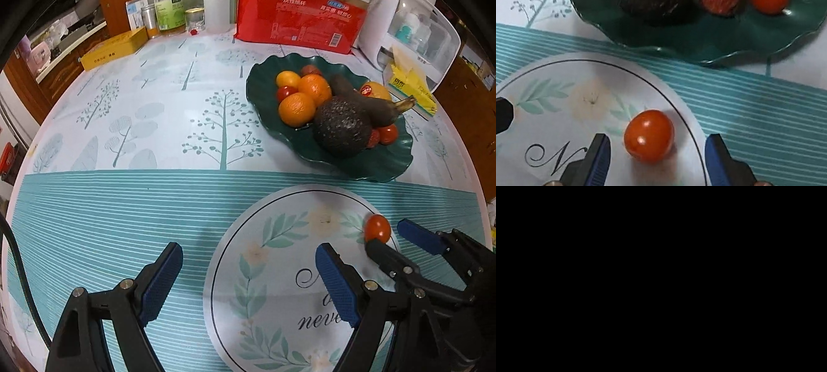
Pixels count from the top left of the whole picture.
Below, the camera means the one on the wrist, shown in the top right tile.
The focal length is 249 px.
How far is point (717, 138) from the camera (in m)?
0.112
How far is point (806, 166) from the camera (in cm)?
12.7
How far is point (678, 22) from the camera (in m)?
0.183
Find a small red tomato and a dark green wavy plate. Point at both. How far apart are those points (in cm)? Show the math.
Small red tomato: pixel (649, 136), depth ≈ 12.6 cm
Dark green wavy plate: pixel (799, 23), depth ≈ 15.6 cm
Gap in the image plane ≈ 12.7 cm
Depth gap = 15.6 − 12.6 = 3.0 cm
Straight-line distance = √(gap in the image plane² + depth gap²) = √(12.7² + 3.0²) = 13.0 cm
